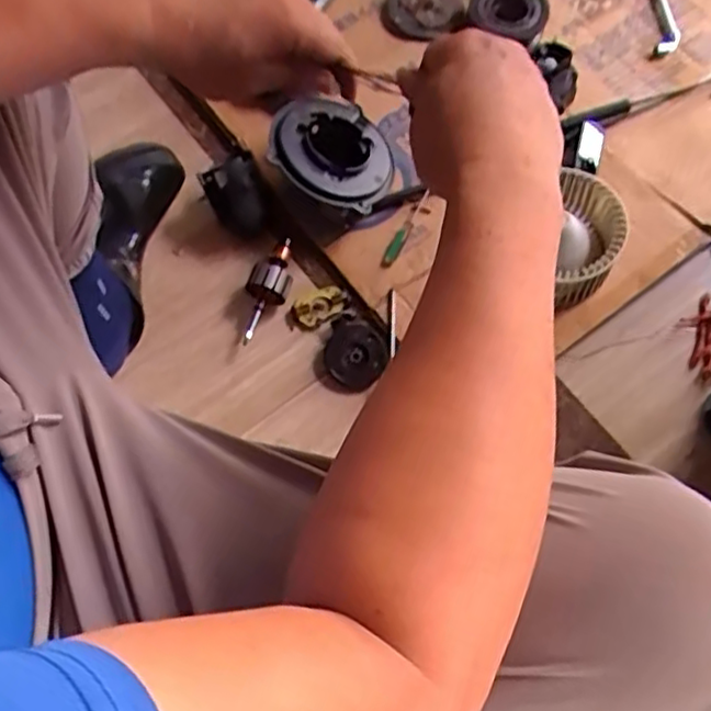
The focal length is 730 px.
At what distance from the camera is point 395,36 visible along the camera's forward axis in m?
0.86

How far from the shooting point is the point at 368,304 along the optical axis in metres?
0.82

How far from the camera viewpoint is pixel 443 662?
248 mm

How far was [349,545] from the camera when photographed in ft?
0.88

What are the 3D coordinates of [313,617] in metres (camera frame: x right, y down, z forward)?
(-0.015, 0.091, 0.253)

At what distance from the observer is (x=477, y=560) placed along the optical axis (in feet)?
0.86

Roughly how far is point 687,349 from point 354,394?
414mm

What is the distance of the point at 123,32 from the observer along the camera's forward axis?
16.05 inches

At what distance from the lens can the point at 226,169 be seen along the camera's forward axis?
0.80 metres

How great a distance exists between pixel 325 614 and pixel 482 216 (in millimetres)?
175

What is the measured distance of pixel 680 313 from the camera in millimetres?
899

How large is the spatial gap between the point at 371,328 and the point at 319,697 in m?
0.62

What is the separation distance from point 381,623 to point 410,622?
0.01 meters

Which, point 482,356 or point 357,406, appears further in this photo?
point 357,406

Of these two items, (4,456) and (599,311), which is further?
(599,311)

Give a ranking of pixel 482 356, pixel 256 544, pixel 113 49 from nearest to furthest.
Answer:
pixel 482 356 → pixel 256 544 → pixel 113 49

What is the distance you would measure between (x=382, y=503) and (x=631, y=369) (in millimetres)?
679

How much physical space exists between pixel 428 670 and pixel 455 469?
7.0cm

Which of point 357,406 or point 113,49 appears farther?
point 357,406

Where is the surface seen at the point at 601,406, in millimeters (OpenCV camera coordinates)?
(295, 61, 873)

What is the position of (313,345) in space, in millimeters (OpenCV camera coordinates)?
(-48, -12, 819)

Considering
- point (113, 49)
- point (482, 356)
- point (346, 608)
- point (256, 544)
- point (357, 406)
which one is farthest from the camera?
point (357, 406)

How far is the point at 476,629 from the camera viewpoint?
0.843ft
